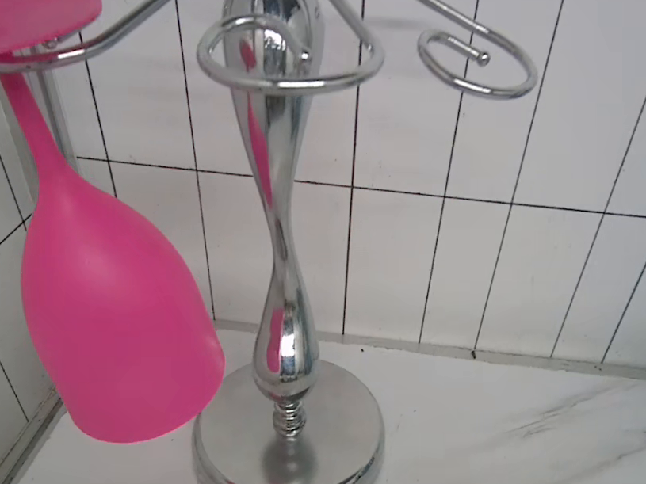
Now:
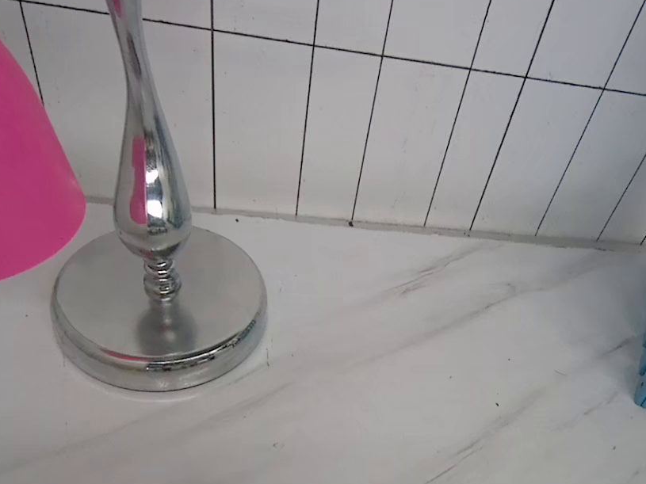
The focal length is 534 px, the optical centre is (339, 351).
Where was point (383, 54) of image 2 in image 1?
[512, 202]
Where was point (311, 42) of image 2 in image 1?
[443, 194]
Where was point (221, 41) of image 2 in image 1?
[359, 196]
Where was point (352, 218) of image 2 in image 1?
[475, 347]
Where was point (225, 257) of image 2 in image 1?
[348, 393]
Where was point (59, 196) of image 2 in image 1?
[207, 372]
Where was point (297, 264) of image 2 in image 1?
[417, 399]
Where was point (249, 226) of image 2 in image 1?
[372, 357]
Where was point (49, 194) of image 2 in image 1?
[199, 372]
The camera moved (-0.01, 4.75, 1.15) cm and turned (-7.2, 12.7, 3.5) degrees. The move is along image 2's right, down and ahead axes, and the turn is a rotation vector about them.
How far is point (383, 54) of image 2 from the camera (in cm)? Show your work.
In image 1: (512, 202)
Lens distortion: small, but non-square pixels can throw off triangulation
Depth ≈ 42.9 cm
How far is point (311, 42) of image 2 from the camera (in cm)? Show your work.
In image 1: (443, 194)
Lens distortion: small, but non-square pixels can throw off triangulation
Depth ≈ 41.8 cm
